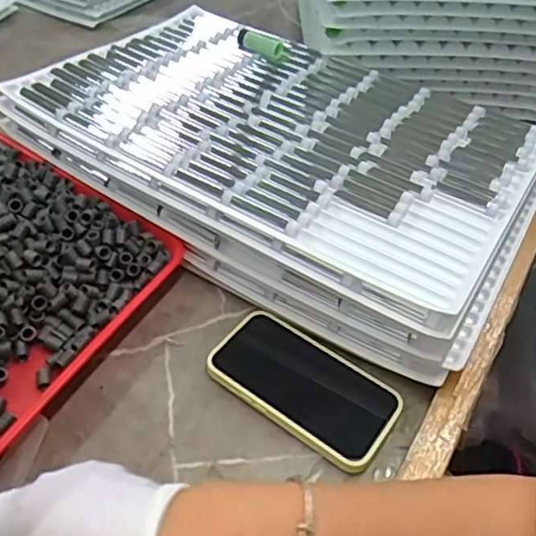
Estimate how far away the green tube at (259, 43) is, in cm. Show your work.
Edge pixels: (237, 36), (285, 53)
Physical size ~ 6.0 cm
Size in the image = sqrt((285 - 237)**2 + (53 - 36)**2) = 51 px
Focal length ~ 610 px
Depth = focal length * physical size / size in the image = 610 * 6.0 / 51 = 71.8 cm
